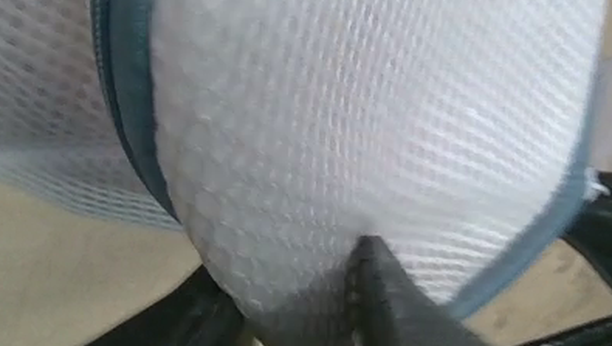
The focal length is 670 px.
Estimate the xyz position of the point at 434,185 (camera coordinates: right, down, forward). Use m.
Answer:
(0.028, 0.003, 0.146)

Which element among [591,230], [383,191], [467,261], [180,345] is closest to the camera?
[180,345]

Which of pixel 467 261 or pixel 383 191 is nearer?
pixel 383 191

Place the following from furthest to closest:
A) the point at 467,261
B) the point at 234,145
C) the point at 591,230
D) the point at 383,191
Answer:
the point at 591,230
the point at 467,261
the point at 383,191
the point at 234,145

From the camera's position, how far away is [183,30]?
0.325 ft

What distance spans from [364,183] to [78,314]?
170 millimetres

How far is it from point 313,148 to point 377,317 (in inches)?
1.38

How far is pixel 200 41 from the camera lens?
101mm

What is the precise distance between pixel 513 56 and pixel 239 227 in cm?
8.1

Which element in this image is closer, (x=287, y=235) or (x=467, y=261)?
(x=287, y=235)

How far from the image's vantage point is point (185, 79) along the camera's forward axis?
0.10 meters

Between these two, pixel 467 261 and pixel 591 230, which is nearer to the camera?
pixel 467 261

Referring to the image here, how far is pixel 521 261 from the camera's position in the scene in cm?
18.4

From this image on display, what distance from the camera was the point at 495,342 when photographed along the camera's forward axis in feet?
1.43

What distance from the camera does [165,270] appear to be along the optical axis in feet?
0.90

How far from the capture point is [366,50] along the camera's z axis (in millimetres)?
123

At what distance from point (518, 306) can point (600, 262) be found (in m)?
0.23

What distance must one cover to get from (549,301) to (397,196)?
0.36m

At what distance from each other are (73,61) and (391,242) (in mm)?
76

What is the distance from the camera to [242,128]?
0.11 metres

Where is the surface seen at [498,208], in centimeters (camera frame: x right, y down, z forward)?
(4.9, 0.9, 16.6)

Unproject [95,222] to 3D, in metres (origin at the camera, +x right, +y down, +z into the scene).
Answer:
(-0.077, 0.018, 0.250)

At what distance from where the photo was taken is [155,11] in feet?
0.32
